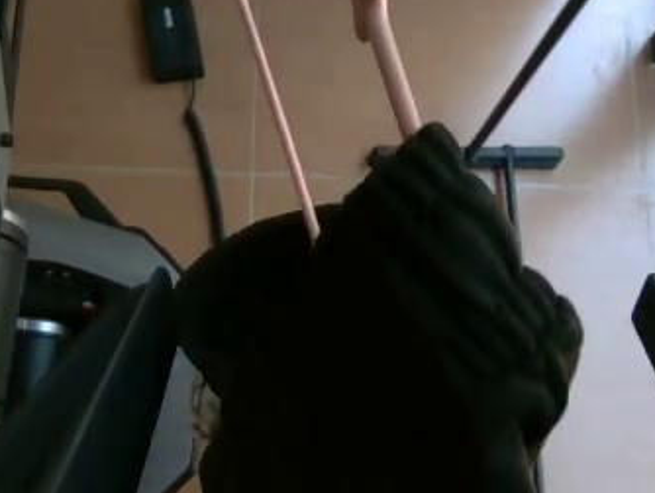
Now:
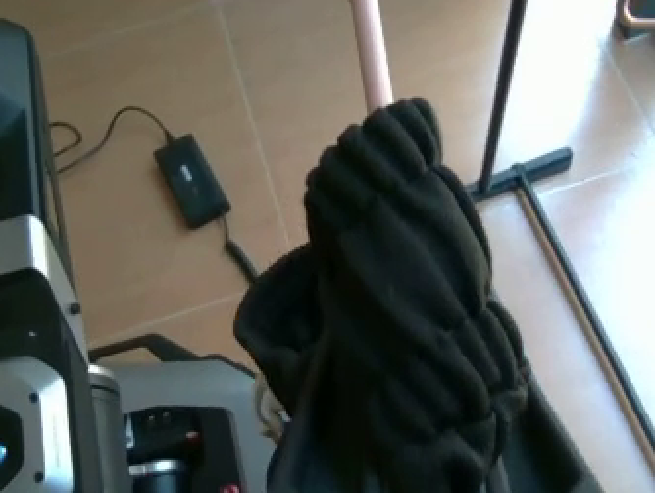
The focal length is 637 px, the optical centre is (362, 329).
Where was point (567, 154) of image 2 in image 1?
[558, 154]
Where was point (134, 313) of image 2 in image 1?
[62, 150]
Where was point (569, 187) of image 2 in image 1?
[547, 187]
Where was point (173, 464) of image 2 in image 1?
[56, 328]
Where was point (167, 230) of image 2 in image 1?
[129, 73]
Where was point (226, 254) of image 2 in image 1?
[183, 124]
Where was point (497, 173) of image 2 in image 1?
[487, 147]
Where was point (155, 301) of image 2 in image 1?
[88, 144]
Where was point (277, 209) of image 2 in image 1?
[254, 97]
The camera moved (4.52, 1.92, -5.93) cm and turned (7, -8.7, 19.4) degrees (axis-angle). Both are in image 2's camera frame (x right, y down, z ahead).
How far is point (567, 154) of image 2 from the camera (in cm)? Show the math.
Same point in image 1: (558, 154)
Lens distortion: small
Corrected for the turn = (558, 154) rotated by (-7, 8.7, -19.4) degrees = (600, 155)
Shift in x = 600 - 567 = 33 px
Pixels from centre = 600 - 362 = 238 px
Depth = (focal length * move right - pixels from centre * move ahead) / shift = (637 * 4.52 - 238 * (-5.93)) / 33 = (2879.24 - (-1411.34)) / 33 = 4290.58 / 33 = 130.0 cm
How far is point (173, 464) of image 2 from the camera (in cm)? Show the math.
Same point in image 1: (56, 328)
Lens distortion: small
Corrected for the turn = (56, 328) rotated by (-7, 8.7, -19.4) degrees = (191, 485)
Shift in y = 485 - 464 = 21 px
Pixels from centre = 485 - 329 = 156 px
Depth = (focal length * move down - pixels from centre * move ahead) / shift = (637 * 1.92 - 156 * (-5.93)) / 21 = (1223.04 - (-925.08)) / 21 = 2148.12 / 21 = 102.3 cm
